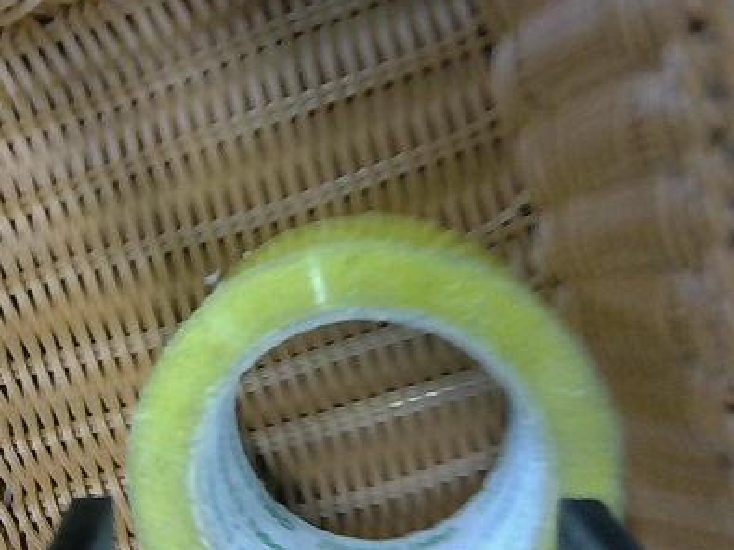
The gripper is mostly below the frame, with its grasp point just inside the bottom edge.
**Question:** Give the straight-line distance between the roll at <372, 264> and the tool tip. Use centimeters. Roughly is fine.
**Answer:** Distance is 7cm.

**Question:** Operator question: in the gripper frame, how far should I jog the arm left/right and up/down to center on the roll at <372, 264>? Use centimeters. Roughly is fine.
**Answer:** Move the gripper 1cm right and 4cm up.

